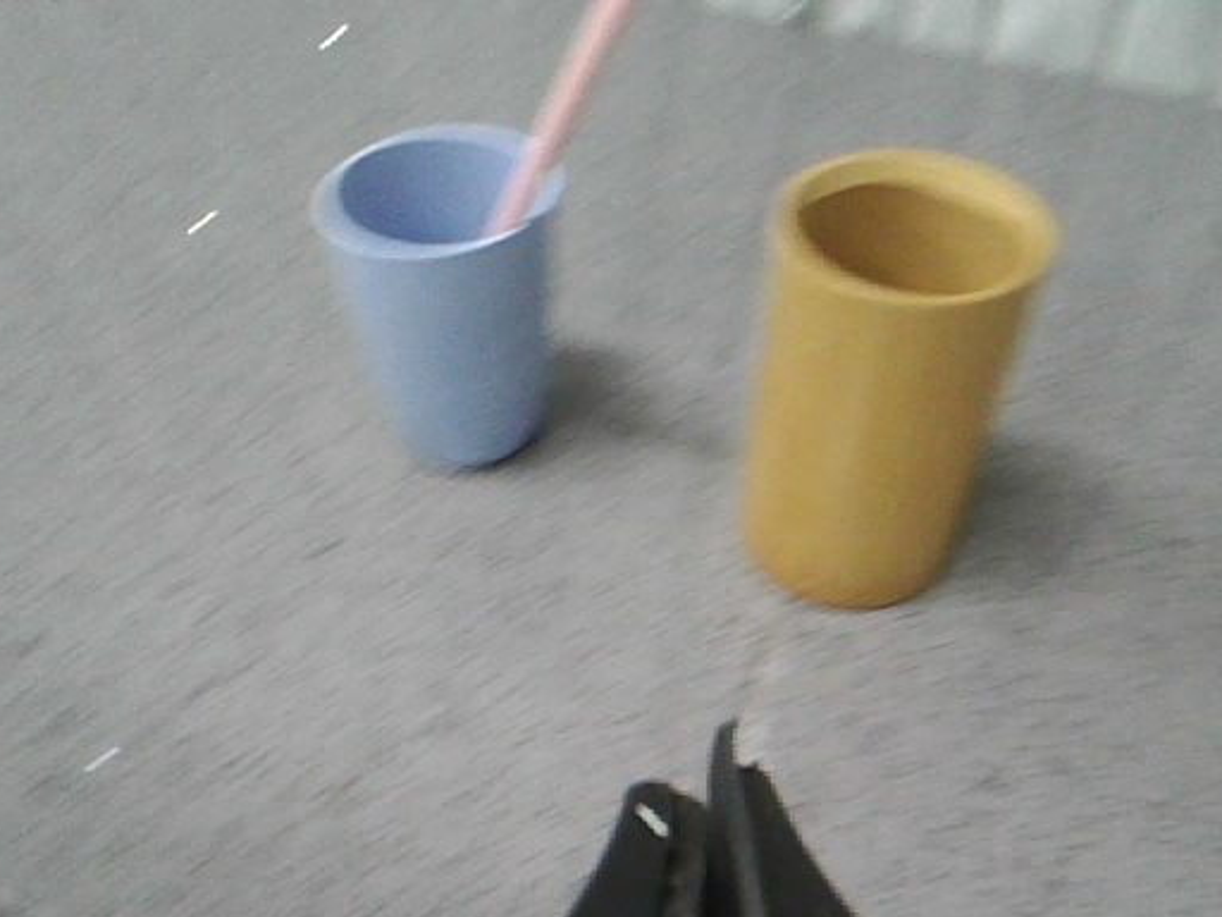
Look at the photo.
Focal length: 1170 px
Would a 2 in slot accommodate the blue cup @ (x=445, y=299) widthwise? Write 1 for yes and 0 for no. -> 0
how long is the thing, the blue cup @ (x=445, y=299)
Measure in inches. -> around 4.6 in
Where along the depth axis is the blue cup @ (x=445, y=299), counting from the camera? Measure in inches. -> The depth is 15.4 in.
